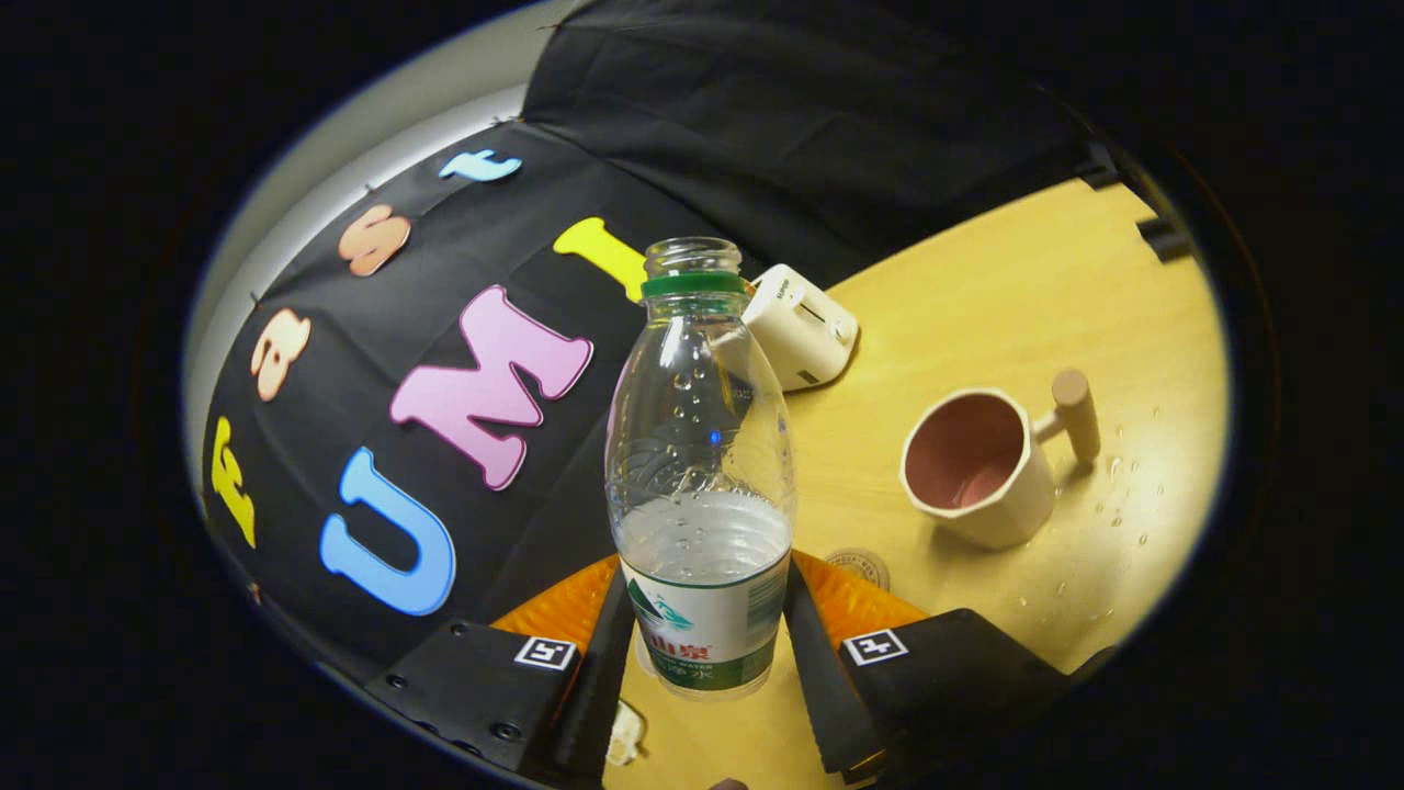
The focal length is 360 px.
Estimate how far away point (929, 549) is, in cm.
22.3
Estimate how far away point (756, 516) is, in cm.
9.3
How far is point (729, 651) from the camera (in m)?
0.095
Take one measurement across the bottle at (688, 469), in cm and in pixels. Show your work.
Real size ~ 5.3 cm
Edge pixels: (606, 476), (792, 461)
Size in pixels = sqrt((792 - 606)**2 + (476 - 461)**2) = 187 px
